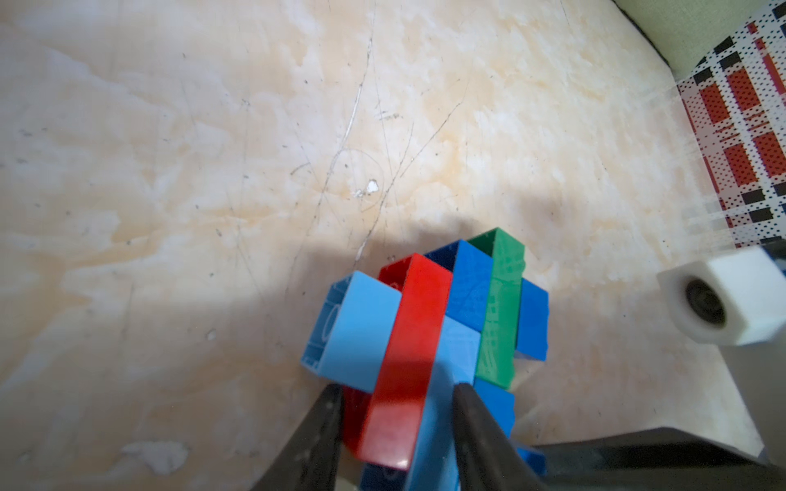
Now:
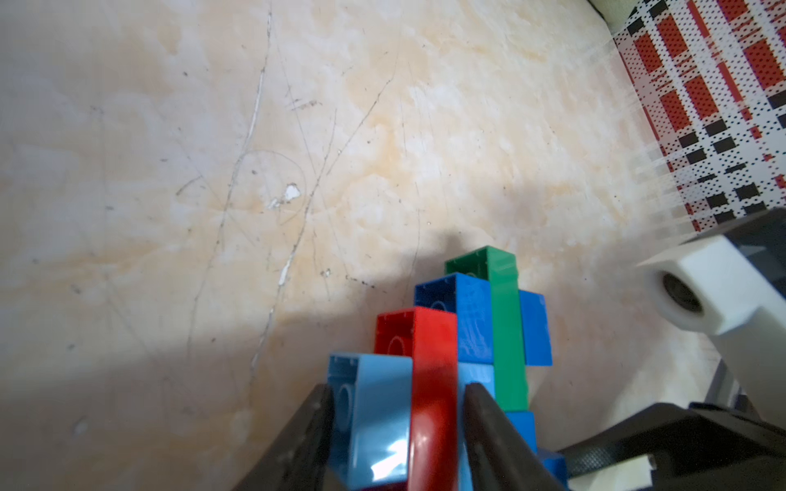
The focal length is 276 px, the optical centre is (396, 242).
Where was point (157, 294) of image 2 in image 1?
[269, 248]
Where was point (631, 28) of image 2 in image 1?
[697, 77]
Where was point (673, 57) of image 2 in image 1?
[743, 110]
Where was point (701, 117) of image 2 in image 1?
[770, 174]
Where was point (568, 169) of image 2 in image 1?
[617, 207]
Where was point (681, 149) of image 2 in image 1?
[744, 205]
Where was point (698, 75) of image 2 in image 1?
[770, 131]
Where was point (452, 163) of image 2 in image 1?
[507, 184]
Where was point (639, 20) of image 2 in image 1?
[707, 70]
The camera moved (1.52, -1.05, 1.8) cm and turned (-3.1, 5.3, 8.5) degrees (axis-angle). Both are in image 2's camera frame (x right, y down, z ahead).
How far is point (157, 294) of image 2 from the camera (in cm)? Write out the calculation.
Match in image 1: (269, 248)
Lens distortion: small
Without the rotation = (269, 248) rotated by (3.1, -5.3, -8.5) degrees = (238, 255)
Disparity in x = 238 - 157 = 81 px
Pixels from centre = 238 - 396 = -158 px
Depth = (focal length * move right - pixels from centre * move ahead) / disparity = (276 * 1.52 - (-158) * 1.8) / 81 = (419.52 - (-284.4)) / 81 = 703.92 / 81 = 8.7 cm
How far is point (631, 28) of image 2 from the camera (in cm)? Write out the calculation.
Match in image 1: (697, 77)
Lens distortion: small, but non-square pixels can throw off triangulation
Depth ~ 52.8 cm
